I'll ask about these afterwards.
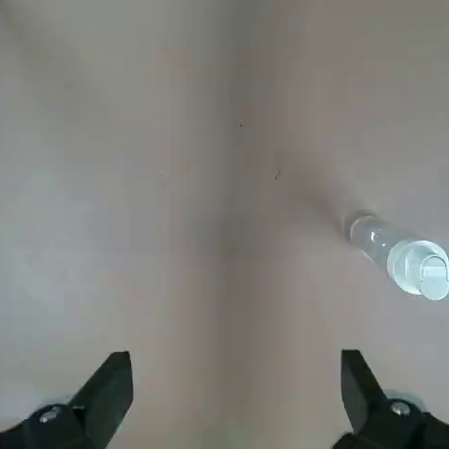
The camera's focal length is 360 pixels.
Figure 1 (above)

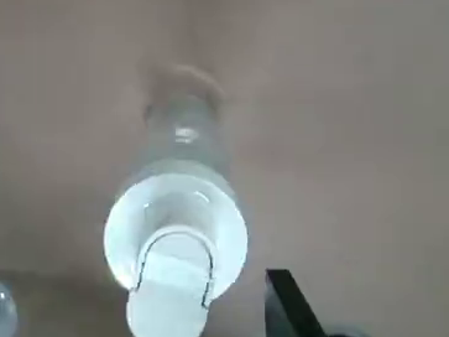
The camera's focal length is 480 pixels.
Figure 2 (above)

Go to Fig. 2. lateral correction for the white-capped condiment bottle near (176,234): right
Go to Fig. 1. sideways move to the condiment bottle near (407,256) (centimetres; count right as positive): +16.6
